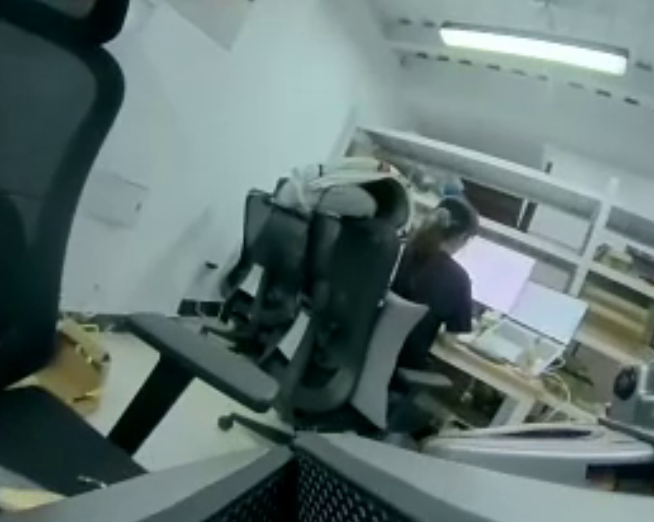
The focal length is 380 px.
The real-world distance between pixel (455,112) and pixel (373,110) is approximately seventy-five centimetres.
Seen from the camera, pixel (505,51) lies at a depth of two hundred eight centimetres.
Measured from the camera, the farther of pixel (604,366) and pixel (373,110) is pixel (373,110).
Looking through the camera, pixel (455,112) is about three hundred seventeen centimetres away.
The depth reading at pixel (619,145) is two hundred fifty-nine centimetres.
